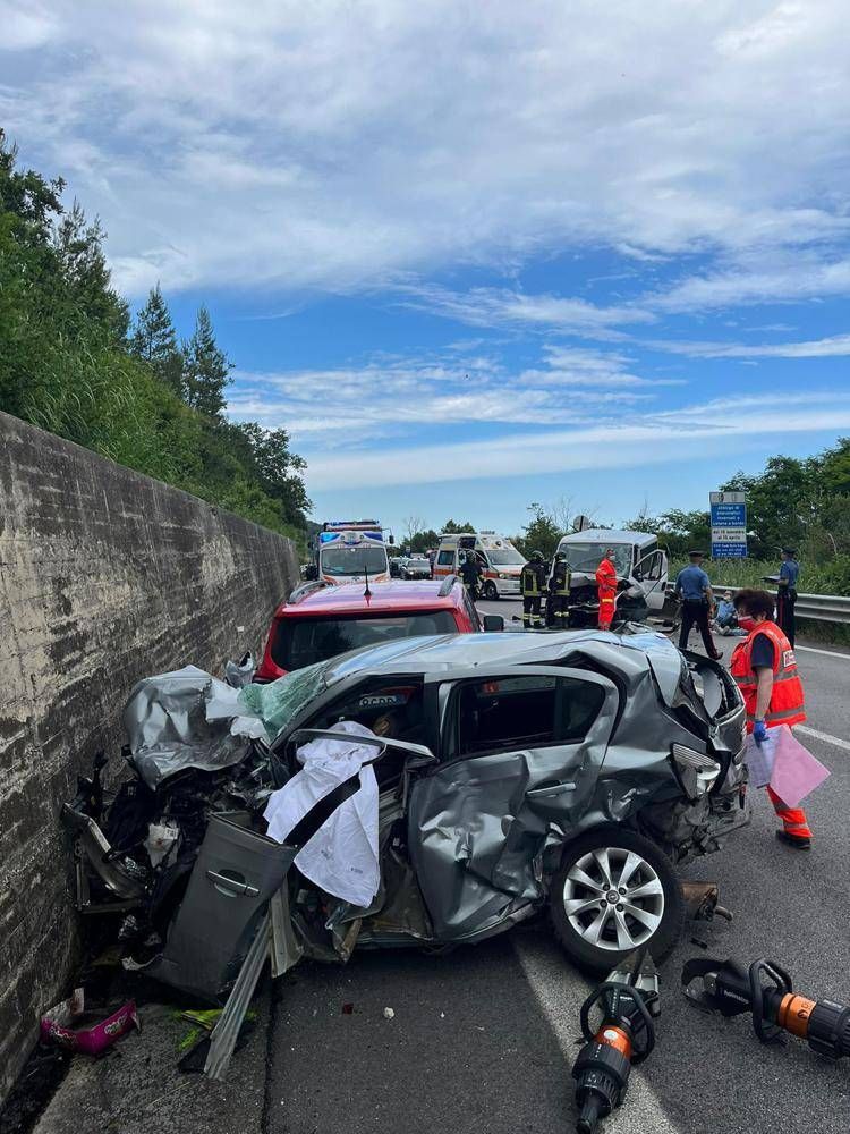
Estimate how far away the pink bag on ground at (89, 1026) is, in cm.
364.3
